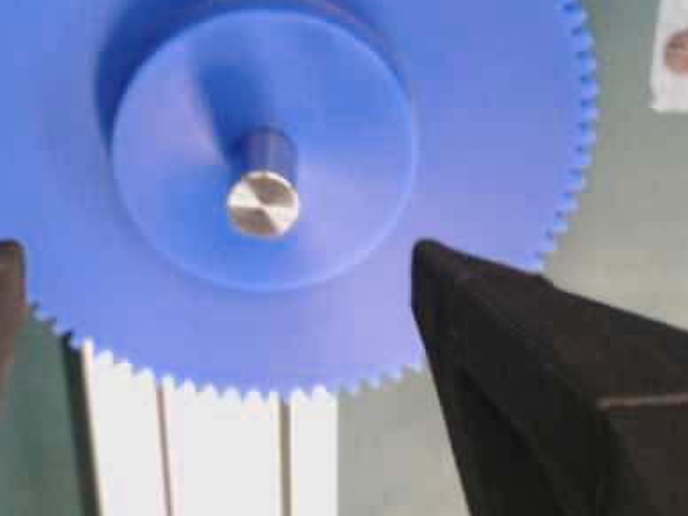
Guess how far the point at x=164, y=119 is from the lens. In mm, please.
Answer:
Approximately 200 millimetres.
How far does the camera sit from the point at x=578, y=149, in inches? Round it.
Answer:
About 9 inches from the camera.
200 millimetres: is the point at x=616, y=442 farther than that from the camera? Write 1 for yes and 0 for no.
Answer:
0
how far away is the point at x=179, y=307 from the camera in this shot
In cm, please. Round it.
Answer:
It's 23 centimetres away.
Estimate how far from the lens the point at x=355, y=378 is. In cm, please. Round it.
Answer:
It's 24 centimetres away.
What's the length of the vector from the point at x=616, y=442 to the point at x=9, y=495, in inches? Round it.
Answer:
Around 10 inches.
